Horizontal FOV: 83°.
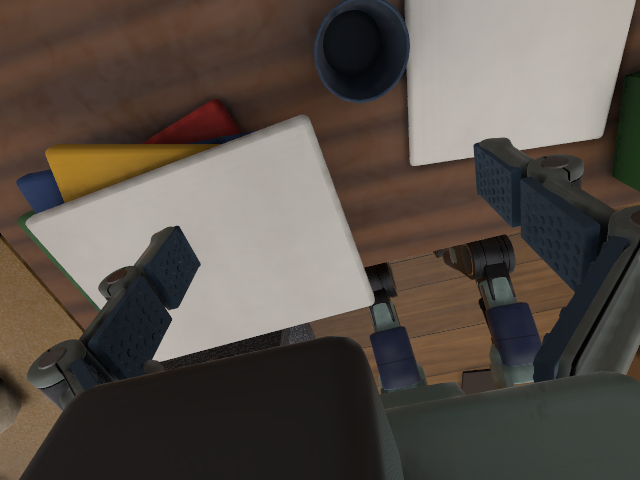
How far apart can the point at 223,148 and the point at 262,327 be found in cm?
19.2

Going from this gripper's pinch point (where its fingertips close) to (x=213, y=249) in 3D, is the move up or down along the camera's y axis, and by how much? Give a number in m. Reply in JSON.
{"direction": "down", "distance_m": 0.023}

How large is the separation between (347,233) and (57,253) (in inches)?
10.53

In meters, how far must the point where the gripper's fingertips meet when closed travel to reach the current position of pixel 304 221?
0.148

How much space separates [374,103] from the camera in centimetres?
37.1

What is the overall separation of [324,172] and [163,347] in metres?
0.268

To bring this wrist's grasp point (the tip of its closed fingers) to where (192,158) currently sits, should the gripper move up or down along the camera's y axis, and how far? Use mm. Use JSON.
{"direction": "up", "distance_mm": 51}

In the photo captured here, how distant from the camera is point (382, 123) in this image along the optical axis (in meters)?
0.381

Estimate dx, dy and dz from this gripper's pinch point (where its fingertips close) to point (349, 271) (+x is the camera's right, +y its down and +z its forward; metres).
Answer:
(0.026, 0.045, 0.176)

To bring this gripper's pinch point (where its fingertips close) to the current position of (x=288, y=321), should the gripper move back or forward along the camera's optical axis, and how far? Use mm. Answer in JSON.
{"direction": "forward", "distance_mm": 209}

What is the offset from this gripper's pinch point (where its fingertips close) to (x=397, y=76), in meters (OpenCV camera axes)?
(0.055, -0.106, 0.097)

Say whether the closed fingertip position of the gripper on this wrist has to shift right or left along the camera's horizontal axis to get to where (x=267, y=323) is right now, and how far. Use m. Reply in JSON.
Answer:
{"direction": "left", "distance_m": 0.057}

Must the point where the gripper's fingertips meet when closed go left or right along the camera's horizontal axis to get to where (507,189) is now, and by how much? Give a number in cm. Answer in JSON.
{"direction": "right", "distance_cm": 6.6}

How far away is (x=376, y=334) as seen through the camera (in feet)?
2.679

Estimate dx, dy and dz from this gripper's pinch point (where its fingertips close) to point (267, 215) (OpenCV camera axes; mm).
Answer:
(-48, -7, 144)

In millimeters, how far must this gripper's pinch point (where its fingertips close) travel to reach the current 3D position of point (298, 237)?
158

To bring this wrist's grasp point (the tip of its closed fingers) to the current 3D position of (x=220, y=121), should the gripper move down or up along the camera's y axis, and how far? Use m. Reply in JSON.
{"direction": "up", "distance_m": 0.101}

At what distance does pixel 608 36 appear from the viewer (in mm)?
331

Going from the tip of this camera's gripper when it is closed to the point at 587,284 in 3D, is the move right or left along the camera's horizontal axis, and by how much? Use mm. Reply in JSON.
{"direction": "right", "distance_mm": 55}

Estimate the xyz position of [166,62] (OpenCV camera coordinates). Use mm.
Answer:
(-148, -171, 351)
